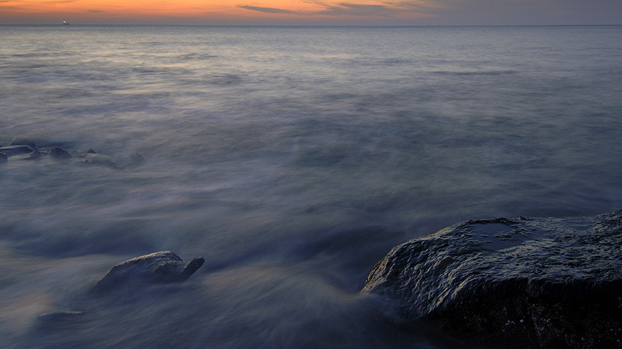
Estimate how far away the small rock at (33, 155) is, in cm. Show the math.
Edge pixels: (22, 157), (43, 155)
Real span ≈ 35.9 cm
Apparent span = sqrt((43 - 22)^2 + (157 - 155)^2) = 21 px
Focal length ≈ 440 px
Depth = focal length * real span / apparent span = 440 * 35.9 / 21 = 752.2 cm
